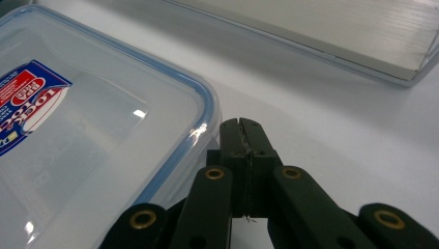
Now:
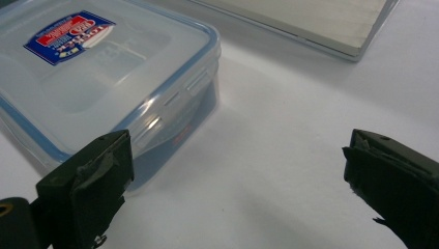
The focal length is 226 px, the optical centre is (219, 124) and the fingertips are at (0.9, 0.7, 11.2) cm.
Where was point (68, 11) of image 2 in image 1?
[15, 63]
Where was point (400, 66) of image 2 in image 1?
out of view
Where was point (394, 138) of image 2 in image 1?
out of view
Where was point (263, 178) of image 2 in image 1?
out of view
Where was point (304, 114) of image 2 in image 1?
[343, 175]
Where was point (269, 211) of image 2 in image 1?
out of view
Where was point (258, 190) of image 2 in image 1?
out of view
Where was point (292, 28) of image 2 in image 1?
[317, 43]
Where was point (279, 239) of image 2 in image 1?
out of view
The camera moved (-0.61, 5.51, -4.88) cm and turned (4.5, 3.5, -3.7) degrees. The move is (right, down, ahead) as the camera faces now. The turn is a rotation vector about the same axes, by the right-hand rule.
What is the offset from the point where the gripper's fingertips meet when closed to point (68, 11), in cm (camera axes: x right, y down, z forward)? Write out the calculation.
Same point in image 1: (15, 63)
Lens distortion: small
Corrected for the turn = (15, 63) rotated by (-4.5, -3.5, 3.7) degrees = (-3, 65)
Shift in x = -3 - 68 = -71 px
Pixels from centre = -3 - 219 = -222 px
Depth = (focal length * move right - pixels from centre * move ahead) / shift = (226 * (-0.61) - (-222) * (-4.88)) / (-71) = (-137.86 - 1083.36) / (-71) = -1221.22 / (-71) = 17.2 cm
Right of the camera = (x - centre x) * depth / focal length = (68 - 219) * 17.2 / 226 = -11.5 cm
Down from the camera = (y - centre y) * depth / focal length = (11 - 124) * 17.2 / 226 = -8.6 cm
Offset = (right, down, depth) - fingertips = (-11.5, -8.6, 17.2) - (0.9, 0.7, 11.2) = (-12.4, -9.3, 6.0) cm
Between the fingers? no
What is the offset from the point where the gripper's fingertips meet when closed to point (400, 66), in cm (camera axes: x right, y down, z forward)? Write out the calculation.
Same point in image 1: out of view, so can't triangulate
Depth by eye ~ 20.8 cm
Right of the camera ~ 16.9 cm
Down from the camera ~ -5.3 cm
Offset = (right, down, depth) - fingertips = (16.9, -5.3, 20.8) - (0.9, 0.7, 11.2) = (16.0, -6.0, 9.6) cm
Between the fingers? no
